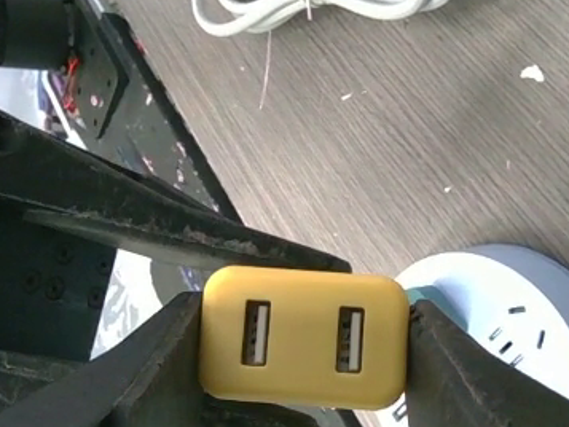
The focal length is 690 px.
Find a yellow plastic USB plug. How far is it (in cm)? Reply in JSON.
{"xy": [303, 340], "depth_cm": 12.9}
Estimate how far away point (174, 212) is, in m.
0.148
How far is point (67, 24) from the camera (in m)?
0.563
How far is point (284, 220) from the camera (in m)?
0.398
